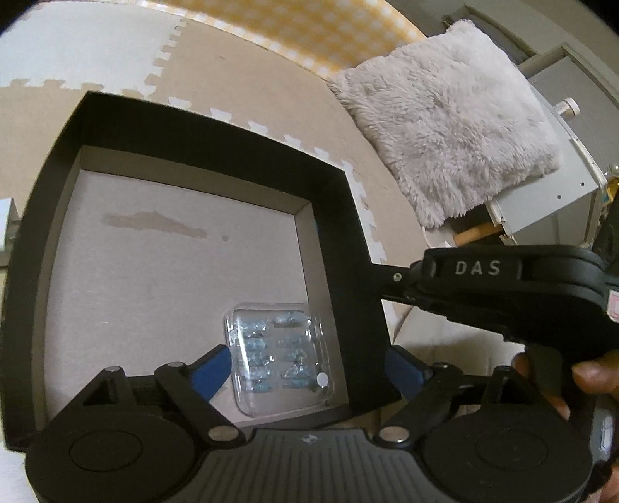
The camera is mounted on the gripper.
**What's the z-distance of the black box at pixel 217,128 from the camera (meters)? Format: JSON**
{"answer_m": 0.157}

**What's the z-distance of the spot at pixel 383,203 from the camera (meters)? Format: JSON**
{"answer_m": 0.399}

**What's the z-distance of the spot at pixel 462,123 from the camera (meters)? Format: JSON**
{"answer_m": 0.367}

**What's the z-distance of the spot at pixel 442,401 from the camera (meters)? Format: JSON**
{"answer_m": 0.073}

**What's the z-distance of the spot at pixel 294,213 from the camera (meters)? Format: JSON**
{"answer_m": 0.253}

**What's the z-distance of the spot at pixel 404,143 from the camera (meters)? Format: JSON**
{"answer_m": 0.423}

